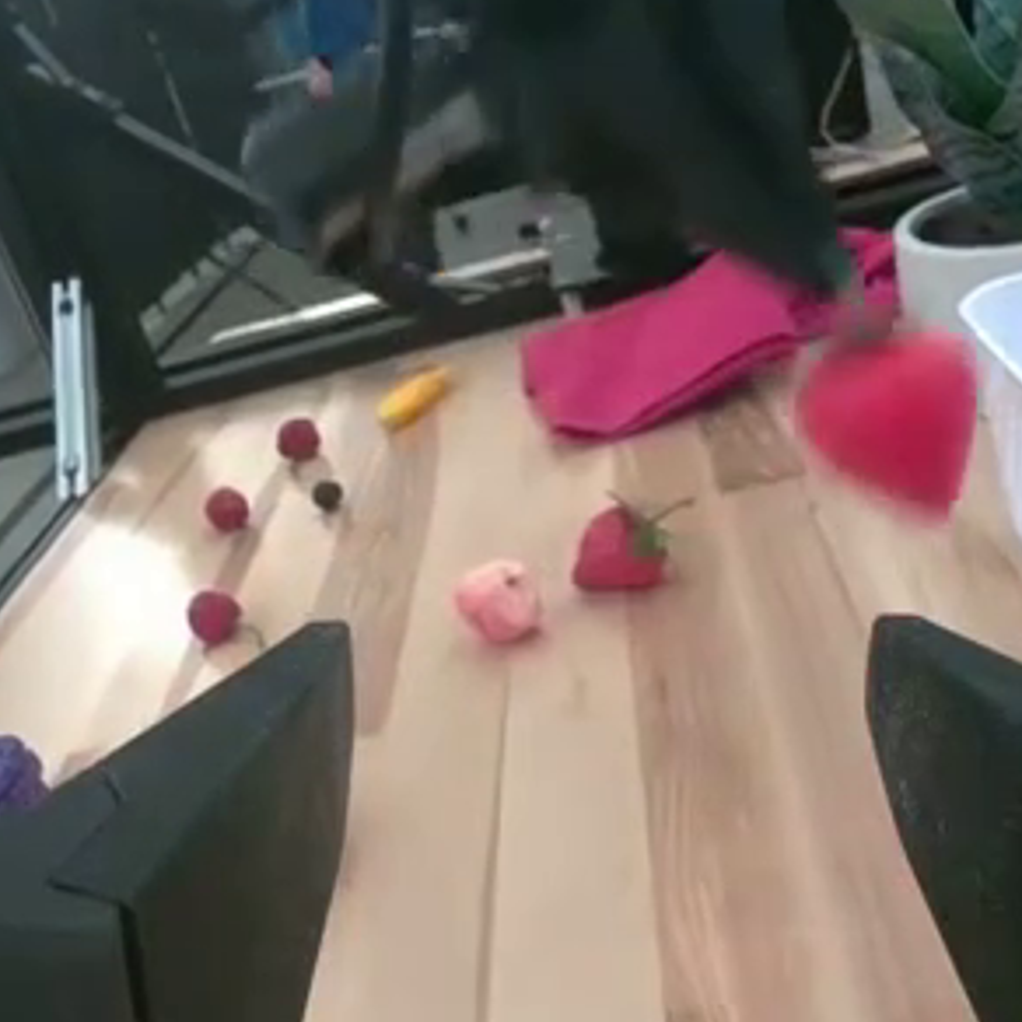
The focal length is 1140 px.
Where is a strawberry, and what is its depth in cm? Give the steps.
Location: (621, 544)
Edges: (579, 546), (666, 546)
Apparent size = 666 - 579 = 87 px
Real size: about 3.3 cm
Distance from the camera = focal length * real size / apparent size = 1140 * 3.3 / 87 = 43.2 cm
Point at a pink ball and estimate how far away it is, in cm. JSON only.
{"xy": [495, 596], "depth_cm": 41.5}
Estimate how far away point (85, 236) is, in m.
0.74
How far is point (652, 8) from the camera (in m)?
0.24
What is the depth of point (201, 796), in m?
0.07
